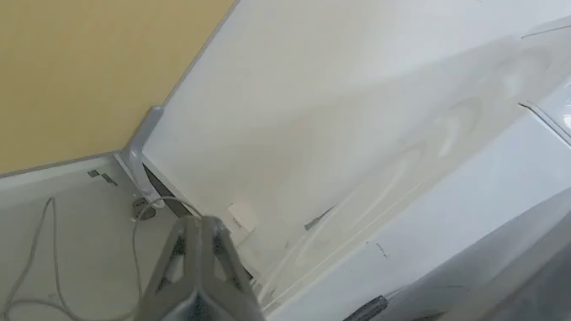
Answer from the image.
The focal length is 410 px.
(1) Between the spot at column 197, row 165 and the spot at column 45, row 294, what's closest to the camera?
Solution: the spot at column 45, row 294
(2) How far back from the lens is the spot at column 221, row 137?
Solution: 1.090m
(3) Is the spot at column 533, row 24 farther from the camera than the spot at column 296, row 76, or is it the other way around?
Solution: the spot at column 296, row 76
